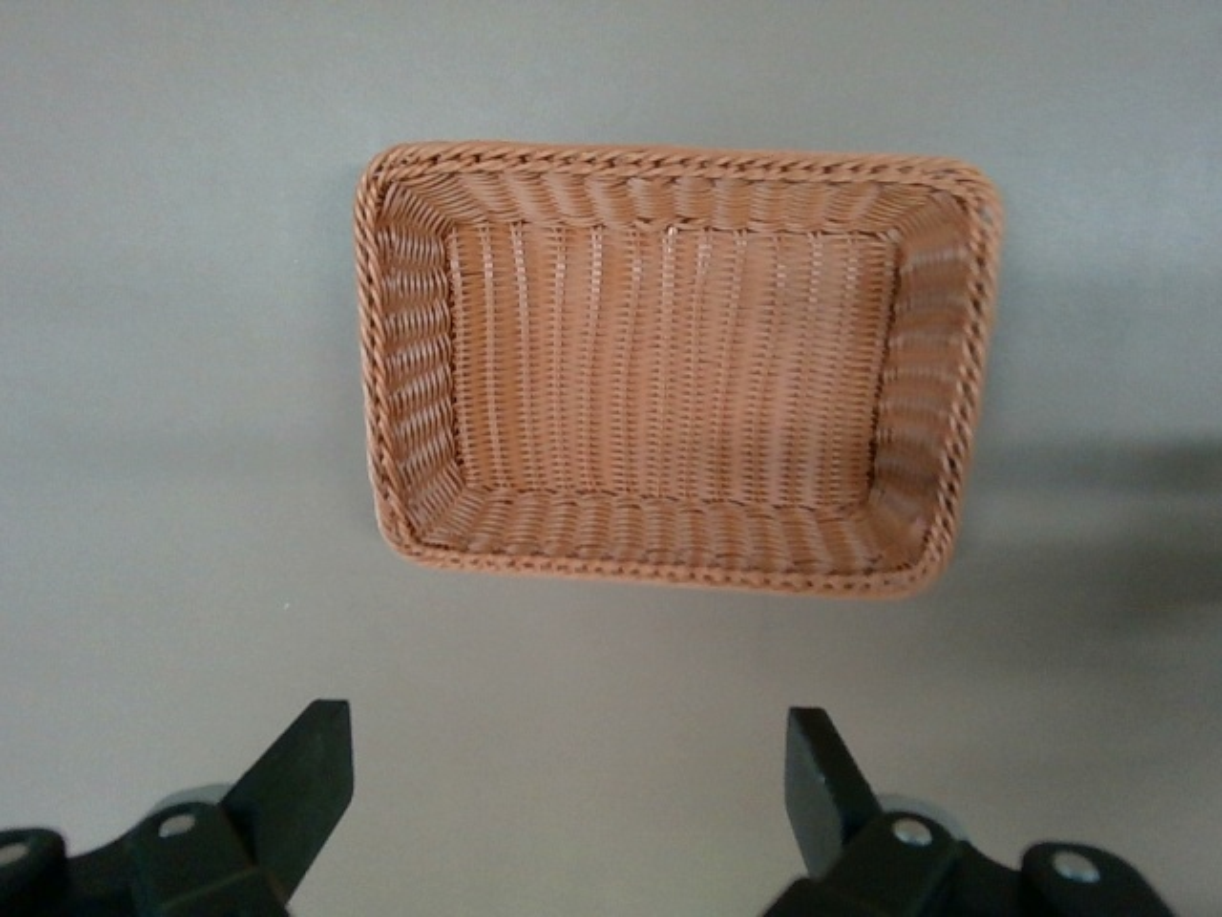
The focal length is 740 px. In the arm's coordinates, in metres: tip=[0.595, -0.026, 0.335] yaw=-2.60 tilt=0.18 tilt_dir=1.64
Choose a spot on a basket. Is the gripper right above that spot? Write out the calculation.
Basket: at (663, 363)
Going straight down, the gripper lands at: (641, 438)
Error right in the picture ≈ 0.014 m
Error up in the picture ≈ 0.049 m
Picture right, in the arm's axes = (cos(yaw), sin(yaw)) = (cos(-2.60), sin(-2.60)) = (-0.857, -0.516)
Picture up, in the arm's axes = (-sin(yaw), cos(yaw)) = (0.516, -0.857)
Move = error right · picture right + error up · picture up = 0.014 · (-0.857, -0.516) + 0.049 · (0.516, -0.857) = (0.013, -0.049) m
Goal = tip + move = (0.595, -0.026) + (0.013, -0.049) = (0.608, -0.075) m
Length of the move = √(0.013² + (-0.049)²) = 0.051 m
Lined up (within 0.02 m)? 0.051 ≥ 0.02, so no
